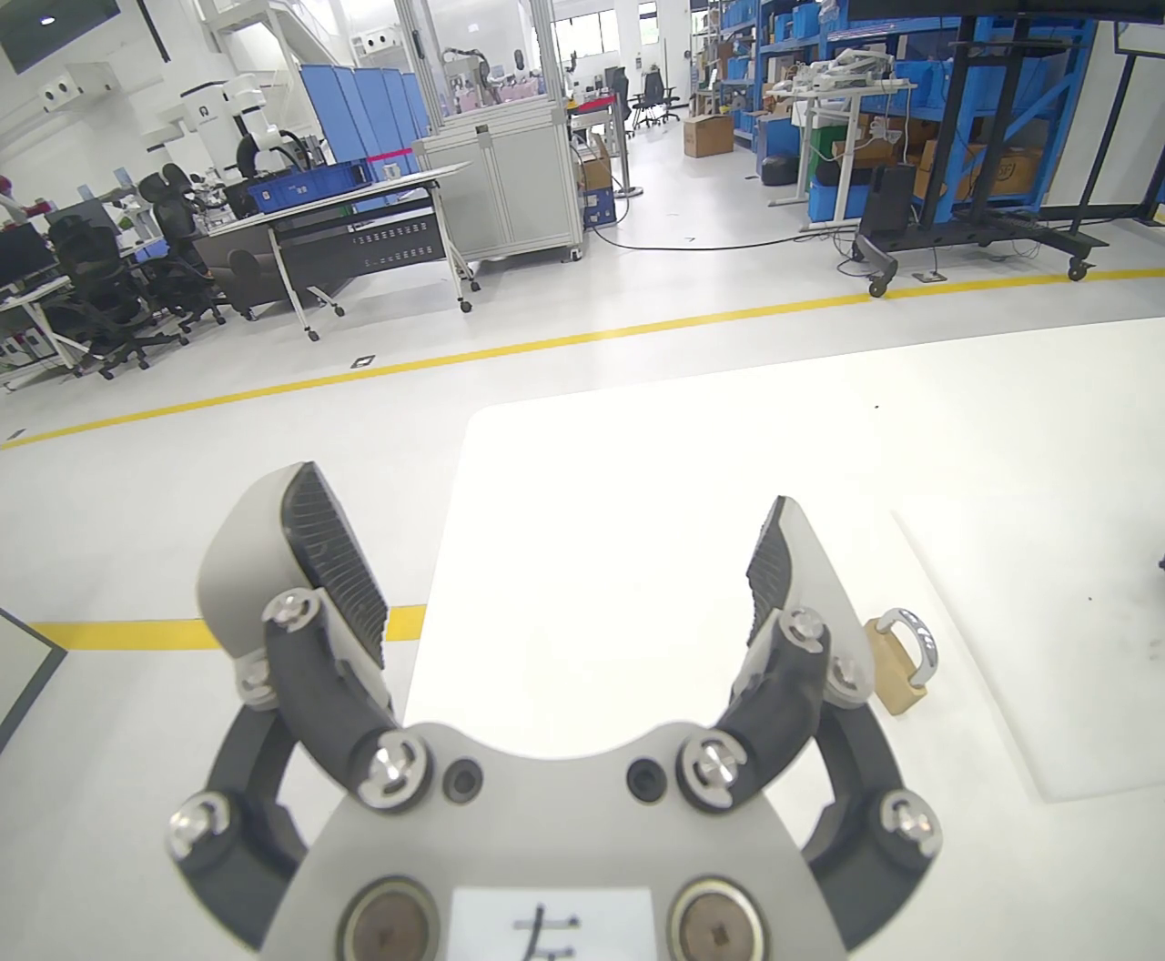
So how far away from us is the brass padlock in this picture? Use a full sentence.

Seen from the camera, the brass padlock lies at a depth of 22.8 centimeters.

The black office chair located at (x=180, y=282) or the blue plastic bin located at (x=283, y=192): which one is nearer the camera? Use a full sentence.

From the camera's viewpoint, the closer of the black office chair located at (x=180, y=282) and the blue plastic bin located at (x=283, y=192) is the blue plastic bin.

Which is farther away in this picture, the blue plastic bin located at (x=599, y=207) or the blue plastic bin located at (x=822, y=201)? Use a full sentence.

Of the blue plastic bin located at (x=599, y=207) and the blue plastic bin located at (x=822, y=201), the more remote from the camera is the blue plastic bin located at (x=599, y=207).

